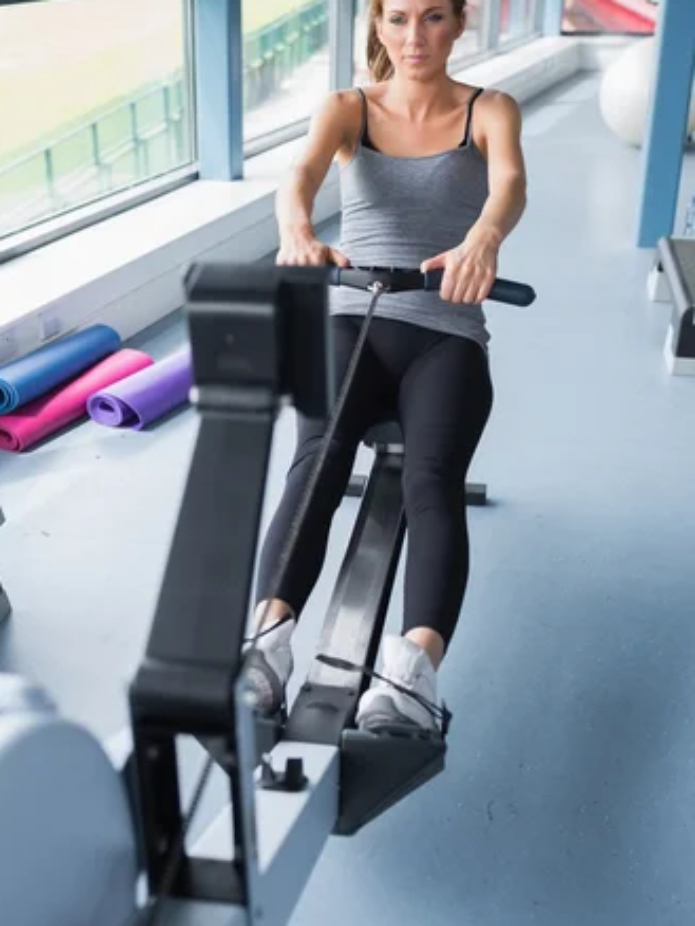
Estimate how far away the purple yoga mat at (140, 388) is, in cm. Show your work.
Edge pixels: (91, 420), (191, 367)
Physical size ~ 34.4 cm
Size in pixels = sqrt((191 - 91)**2 + (420 - 367)**2) = 113 px
Focal length ~ 1220 px
Depth = focal length * physical size / size in pixels = 1220 * 34.4 / 113 = 371.4 cm
